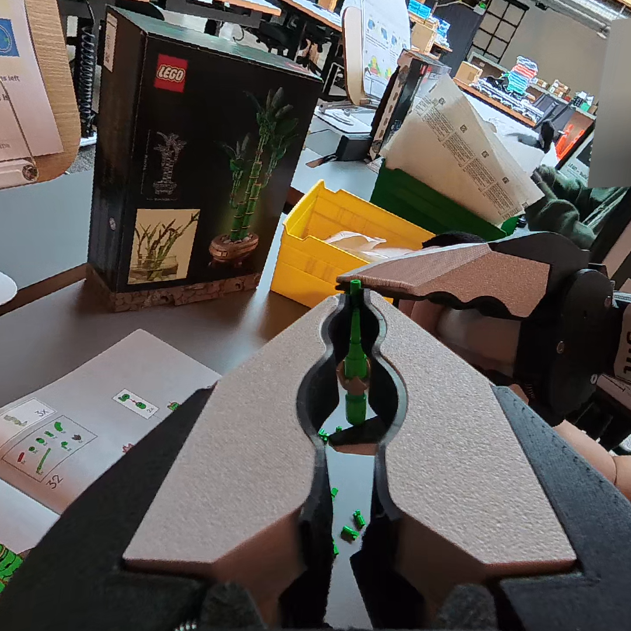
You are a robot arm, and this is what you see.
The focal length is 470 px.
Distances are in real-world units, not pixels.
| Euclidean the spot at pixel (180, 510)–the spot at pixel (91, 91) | 241.9 cm. |
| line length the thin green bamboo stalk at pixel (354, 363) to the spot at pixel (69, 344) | 39.4 cm. |
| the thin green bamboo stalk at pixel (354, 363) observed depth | 14.0 cm. |
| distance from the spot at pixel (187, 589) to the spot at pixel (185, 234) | 47.0 cm. |
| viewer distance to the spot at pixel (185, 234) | 50.3 cm. |
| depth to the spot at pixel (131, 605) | 6.0 cm. |
